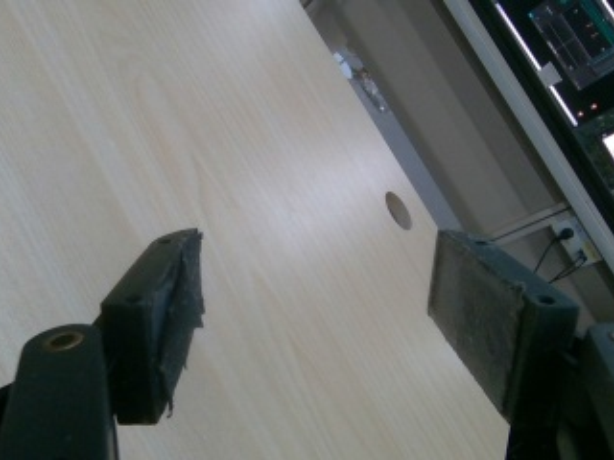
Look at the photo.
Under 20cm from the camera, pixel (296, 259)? no
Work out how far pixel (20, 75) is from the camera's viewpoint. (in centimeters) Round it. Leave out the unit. 21
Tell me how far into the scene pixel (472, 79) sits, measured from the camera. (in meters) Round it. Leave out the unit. 1.67
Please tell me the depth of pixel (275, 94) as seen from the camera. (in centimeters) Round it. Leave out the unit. 40
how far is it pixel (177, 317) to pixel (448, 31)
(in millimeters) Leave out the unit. 1869
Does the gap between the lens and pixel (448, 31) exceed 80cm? yes
